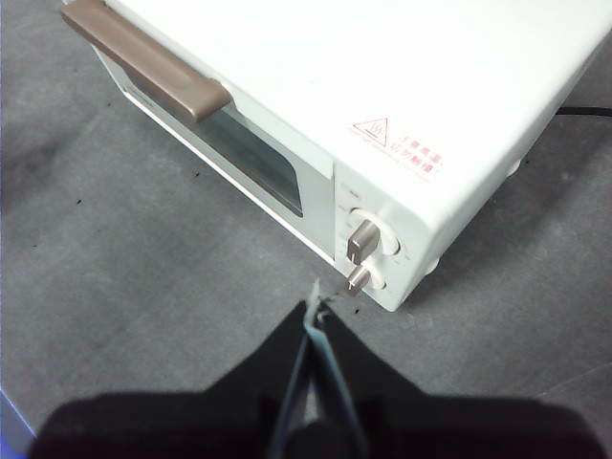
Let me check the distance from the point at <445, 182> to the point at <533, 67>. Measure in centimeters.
approximately 9 cm
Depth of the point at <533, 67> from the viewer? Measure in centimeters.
approximately 24 cm
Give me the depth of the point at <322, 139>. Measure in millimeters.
approximately 223 mm
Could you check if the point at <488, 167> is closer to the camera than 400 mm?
yes
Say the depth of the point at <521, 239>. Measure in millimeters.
approximately 411 mm
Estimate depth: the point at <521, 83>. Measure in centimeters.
approximately 23 cm
